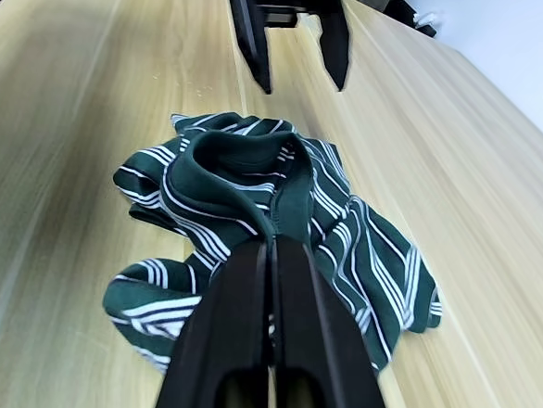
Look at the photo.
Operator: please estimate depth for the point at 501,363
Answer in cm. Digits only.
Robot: 21.8
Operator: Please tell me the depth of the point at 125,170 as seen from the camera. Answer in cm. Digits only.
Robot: 17.8
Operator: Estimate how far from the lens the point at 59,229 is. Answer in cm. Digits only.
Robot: 16.7
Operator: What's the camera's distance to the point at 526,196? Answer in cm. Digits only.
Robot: 44.9
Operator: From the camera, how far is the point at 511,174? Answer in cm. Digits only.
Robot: 48.1
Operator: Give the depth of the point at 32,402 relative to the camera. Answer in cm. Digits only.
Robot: 11.7
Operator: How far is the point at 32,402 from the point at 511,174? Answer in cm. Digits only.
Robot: 64.4
